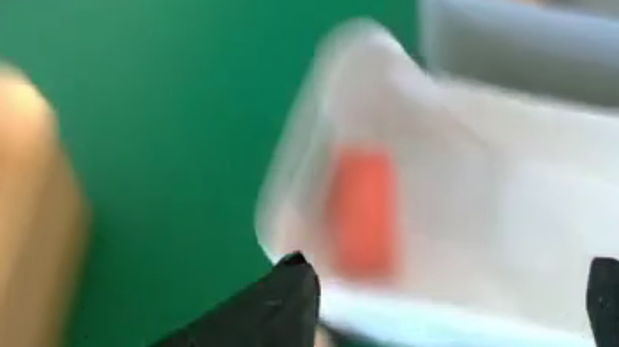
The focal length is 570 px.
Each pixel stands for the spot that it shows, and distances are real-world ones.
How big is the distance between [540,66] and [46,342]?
0.311 metres

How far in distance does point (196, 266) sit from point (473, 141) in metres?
0.178

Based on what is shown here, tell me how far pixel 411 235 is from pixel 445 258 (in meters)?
0.024

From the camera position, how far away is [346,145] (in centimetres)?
31.9

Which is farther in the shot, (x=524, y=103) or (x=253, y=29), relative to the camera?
(x=253, y=29)

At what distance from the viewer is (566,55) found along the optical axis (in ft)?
1.058

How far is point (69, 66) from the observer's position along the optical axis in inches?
16.54

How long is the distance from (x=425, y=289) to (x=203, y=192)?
0.482 ft

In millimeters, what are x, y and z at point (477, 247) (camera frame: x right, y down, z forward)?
(100, 44, 329)

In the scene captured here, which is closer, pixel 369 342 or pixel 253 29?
pixel 369 342

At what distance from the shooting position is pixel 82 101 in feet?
1.323

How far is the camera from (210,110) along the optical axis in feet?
1.295

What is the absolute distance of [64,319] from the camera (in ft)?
1.048

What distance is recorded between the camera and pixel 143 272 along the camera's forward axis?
339 millimetres

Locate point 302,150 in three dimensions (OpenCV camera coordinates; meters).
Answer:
(-0.002, -0.011, 0.286)

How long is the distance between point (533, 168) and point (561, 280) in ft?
0.232

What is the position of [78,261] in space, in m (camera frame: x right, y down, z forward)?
(-0.123, 0.048, 0.335)

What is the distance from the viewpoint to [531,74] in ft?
1.135

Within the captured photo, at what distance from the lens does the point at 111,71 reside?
0.416 metres

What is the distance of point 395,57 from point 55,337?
229 mm
